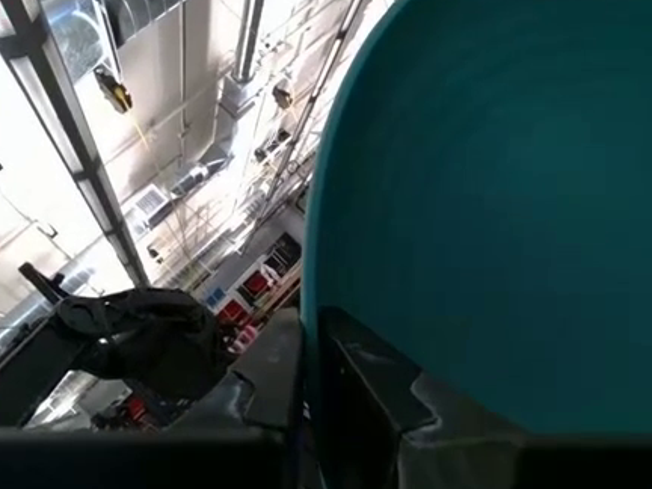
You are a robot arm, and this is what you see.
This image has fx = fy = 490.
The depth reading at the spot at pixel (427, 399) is 6.6 centimetres.
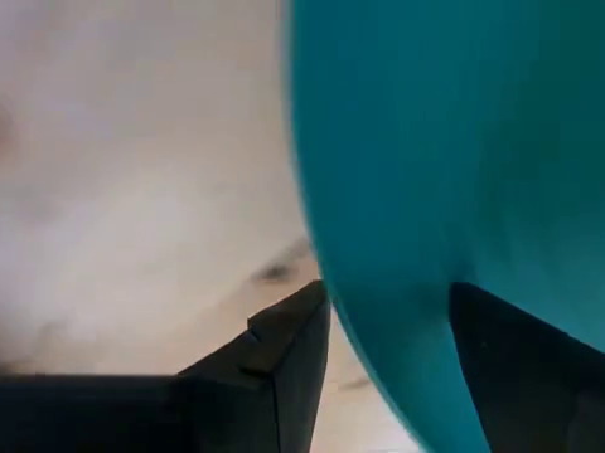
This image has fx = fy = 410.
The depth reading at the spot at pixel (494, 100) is 8.8 centimetres.
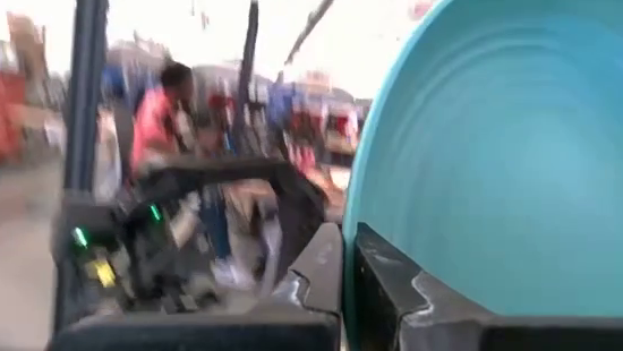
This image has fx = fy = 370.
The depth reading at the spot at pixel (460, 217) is 14.6 centimetres.
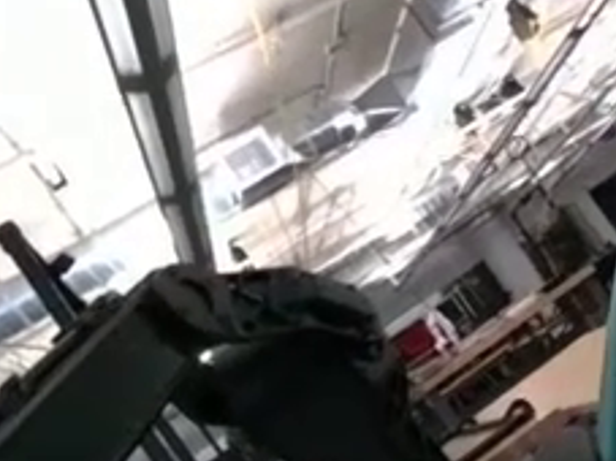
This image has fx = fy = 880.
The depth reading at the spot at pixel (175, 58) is 299.5 centimetres.
